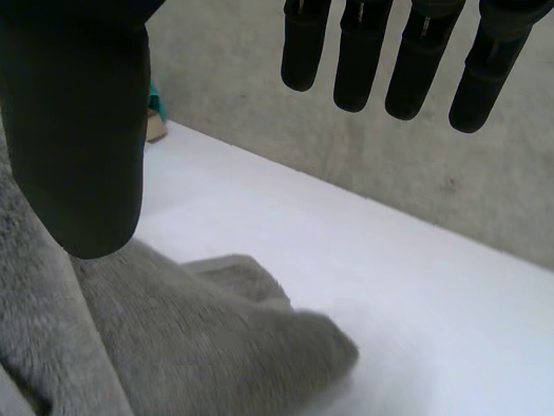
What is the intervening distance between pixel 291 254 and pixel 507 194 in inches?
14.61

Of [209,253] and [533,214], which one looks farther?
[533,214]

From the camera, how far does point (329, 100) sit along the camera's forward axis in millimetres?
724

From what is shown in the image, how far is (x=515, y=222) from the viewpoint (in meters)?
0.623

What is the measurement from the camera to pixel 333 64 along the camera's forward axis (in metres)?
0.704

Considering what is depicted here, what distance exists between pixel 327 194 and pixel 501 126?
283 millimetres

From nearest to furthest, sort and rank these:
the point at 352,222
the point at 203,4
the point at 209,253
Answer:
the point at 209,253 < the point at 352,222 < the point at 203,4

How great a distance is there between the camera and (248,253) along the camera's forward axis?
18.12 inches

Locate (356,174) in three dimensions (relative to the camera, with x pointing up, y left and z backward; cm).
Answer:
(5.9, -14.1, -73.3)

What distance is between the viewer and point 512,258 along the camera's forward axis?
615 mm

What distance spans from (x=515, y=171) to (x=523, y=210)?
0.062 m

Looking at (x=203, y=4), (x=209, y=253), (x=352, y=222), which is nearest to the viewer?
(x=209, y=253)

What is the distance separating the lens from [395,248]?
55.6cm

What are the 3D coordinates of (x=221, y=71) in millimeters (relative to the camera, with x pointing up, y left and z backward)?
(267, 109, -819)

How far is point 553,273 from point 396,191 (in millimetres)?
266

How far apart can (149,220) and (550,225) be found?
56.7 cm

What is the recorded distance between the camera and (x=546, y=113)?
1.867 feet

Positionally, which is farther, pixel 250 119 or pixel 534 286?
pixel 250 119

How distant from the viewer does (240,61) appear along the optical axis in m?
0.794

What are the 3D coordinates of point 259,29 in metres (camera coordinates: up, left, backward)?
(0.326, 0.032, -0.760)

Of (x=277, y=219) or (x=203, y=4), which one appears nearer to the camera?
(x=277, y=219)

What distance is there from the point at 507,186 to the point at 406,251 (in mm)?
208

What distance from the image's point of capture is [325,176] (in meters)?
0.762
